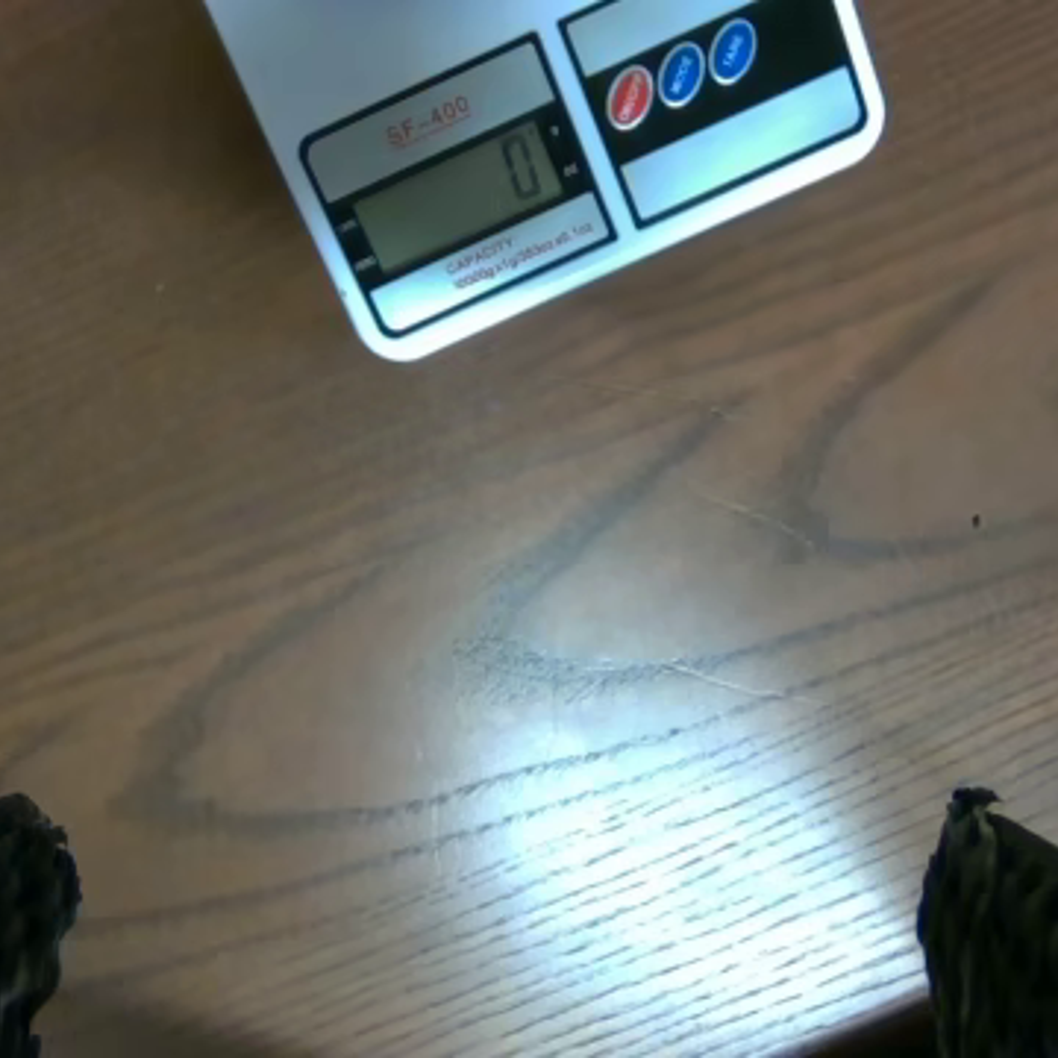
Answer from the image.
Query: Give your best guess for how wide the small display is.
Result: 0.019m
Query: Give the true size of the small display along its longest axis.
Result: 0.051m
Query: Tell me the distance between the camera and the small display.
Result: 0.247m
